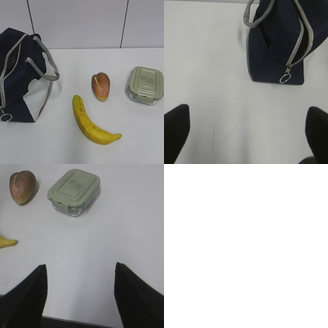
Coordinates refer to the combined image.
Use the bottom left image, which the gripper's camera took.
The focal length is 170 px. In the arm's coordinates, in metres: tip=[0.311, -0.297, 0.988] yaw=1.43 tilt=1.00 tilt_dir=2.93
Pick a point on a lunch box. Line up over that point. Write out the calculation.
Lunch box: pixel (74, 190)
Going straight down, the gripper lands at: (66, 322)
Error right in the picture ≈ 0.008 m
Error up in the picture ≈ 0.296 m
Picture right, in the arm's axes = (cos(yaw), sin(yaw)) = (cos(1.43), sin(1.43)) = (0.140, 0.990)
Picture up, in the arm's axes = (-sin(yaw), cos(yaw)) = (-0.990, 0.140)
Move = error right × picture right + error up × picture up = 0.008 × (0.140, 0.990) + 0.296 × (-0.990, 0.140) = (-0.292, 0.049) m
New position = tip + move = (0.311, -0.297) + (-0.292, 0.049) = (0.019, -0.248) m
Length of the move = √((-0.292)² + 0.049²) = 0.296 m
Lined up to begin with (within 0.02 m)? 0.296 ≥ 0.02, so no
